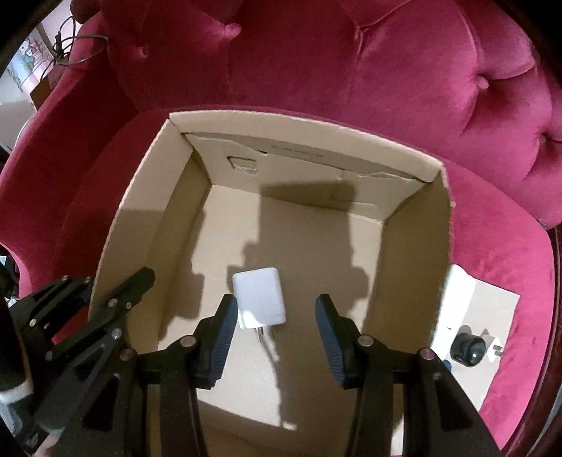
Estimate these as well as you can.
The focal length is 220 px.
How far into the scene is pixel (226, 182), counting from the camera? 22.8 cm
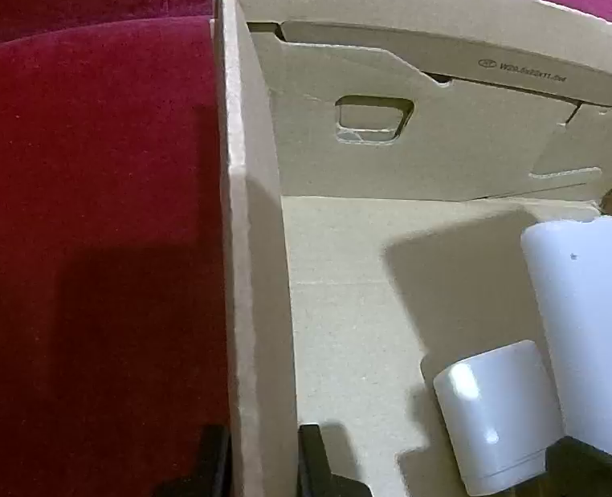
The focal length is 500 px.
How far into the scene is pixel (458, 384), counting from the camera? 16.6 cm
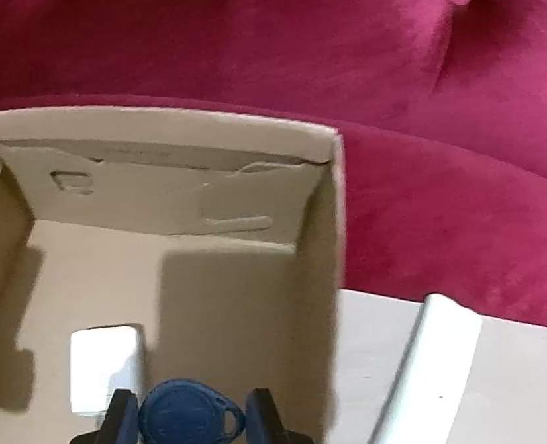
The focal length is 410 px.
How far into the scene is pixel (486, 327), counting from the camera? 27.0 cm
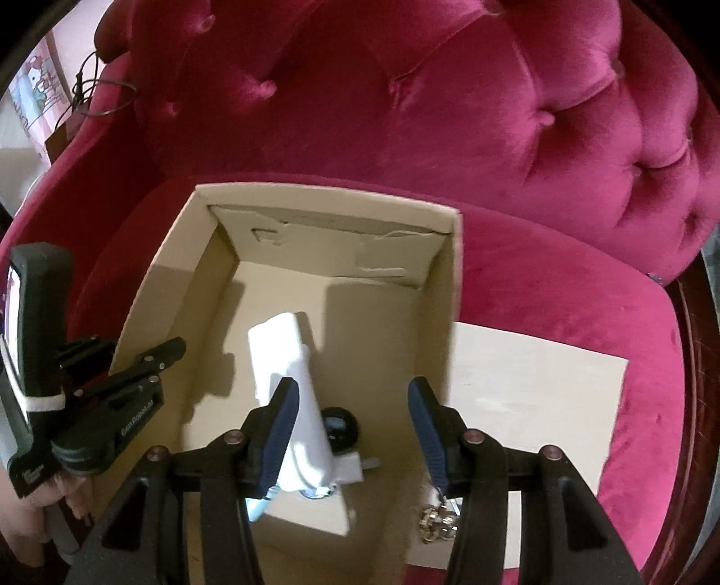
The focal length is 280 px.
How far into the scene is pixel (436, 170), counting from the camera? 31.3 cm
